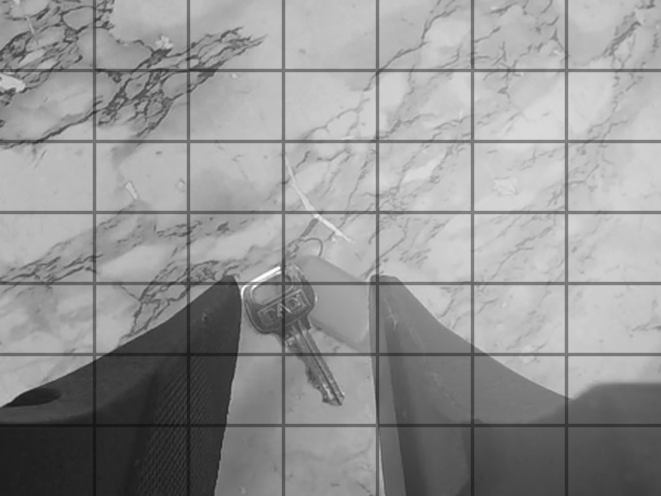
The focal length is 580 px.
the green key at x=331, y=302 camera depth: 20.9 centimetres
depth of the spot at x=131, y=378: 8.3 centimetres
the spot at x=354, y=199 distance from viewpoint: 22.3 centimetres
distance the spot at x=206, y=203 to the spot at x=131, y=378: 13.2 centimetres
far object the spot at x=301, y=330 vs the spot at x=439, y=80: The spot at x=439, y=80
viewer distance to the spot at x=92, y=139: 20.4 centimetres
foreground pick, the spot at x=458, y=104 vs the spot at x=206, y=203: The spot at x=206, y=203
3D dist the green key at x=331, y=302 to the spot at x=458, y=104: 10.1 centimetres
